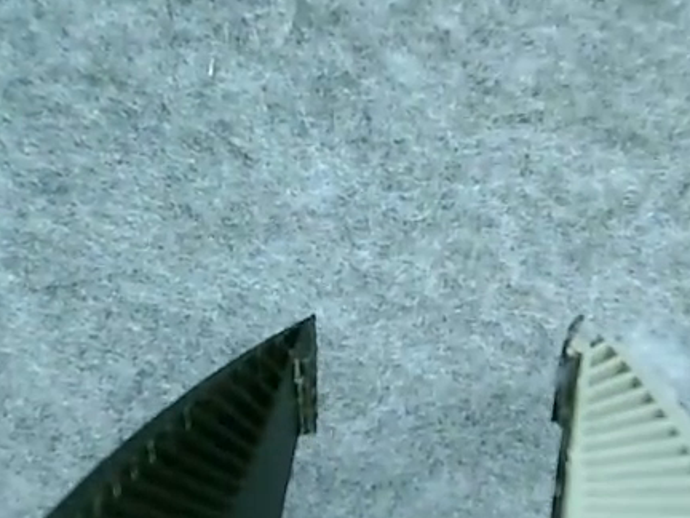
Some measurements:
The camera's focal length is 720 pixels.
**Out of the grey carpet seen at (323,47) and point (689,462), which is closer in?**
point (689,462)

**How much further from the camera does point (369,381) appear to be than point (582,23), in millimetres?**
30

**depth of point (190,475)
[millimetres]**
93

